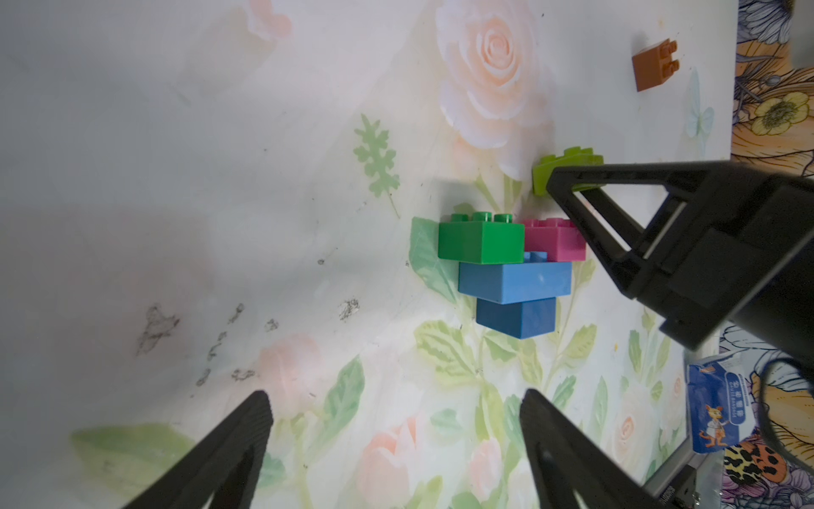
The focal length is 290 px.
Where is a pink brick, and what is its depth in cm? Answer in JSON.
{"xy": [555, 241], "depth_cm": 16.9}
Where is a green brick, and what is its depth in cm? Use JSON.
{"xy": [480, 241], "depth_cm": 13.7}
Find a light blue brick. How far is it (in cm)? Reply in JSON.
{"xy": [515, 279], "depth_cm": 14.9}
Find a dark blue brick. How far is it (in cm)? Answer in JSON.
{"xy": [515, 318], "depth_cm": 16.0}
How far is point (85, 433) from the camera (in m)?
0.091
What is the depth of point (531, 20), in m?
0.198
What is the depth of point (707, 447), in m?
0.397
